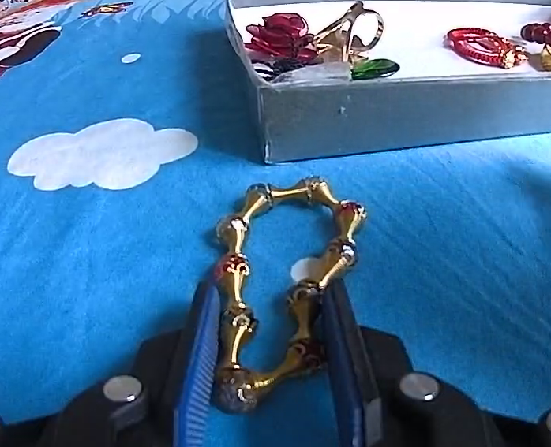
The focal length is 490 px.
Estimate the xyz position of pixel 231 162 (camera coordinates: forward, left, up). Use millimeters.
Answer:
(196, 18, 25)

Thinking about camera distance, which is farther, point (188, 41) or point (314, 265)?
point (188, 41)

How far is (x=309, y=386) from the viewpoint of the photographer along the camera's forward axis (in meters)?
0.117

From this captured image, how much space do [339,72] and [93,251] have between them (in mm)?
156

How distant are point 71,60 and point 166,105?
0.118 m

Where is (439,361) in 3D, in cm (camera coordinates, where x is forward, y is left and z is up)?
(12.0, -4.3, -3.7)

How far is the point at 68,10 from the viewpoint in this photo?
0.391 metres

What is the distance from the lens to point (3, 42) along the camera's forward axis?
1.108ft

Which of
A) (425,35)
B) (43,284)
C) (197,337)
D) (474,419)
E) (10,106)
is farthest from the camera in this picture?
(425,35)

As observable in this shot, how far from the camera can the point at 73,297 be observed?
0.140 meters

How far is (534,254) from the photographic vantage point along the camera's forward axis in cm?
14.8

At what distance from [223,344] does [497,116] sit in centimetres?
15.4

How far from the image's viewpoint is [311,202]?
0.567 feet

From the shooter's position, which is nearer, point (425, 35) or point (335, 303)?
point (335, 303)

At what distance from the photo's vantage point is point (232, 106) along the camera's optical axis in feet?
0.769

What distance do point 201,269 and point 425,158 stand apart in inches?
4.09

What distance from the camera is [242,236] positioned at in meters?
0.158

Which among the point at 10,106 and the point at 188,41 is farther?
the point at 188,41

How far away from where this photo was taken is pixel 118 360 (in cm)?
12.3

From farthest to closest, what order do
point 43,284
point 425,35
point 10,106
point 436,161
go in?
point 425,35, point 10,106, point 436,161, point 43,284

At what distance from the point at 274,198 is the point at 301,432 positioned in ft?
0.287

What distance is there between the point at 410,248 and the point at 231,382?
2.91 inches

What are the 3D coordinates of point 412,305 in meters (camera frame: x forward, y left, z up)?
(0.135, -0.039, -0.024)
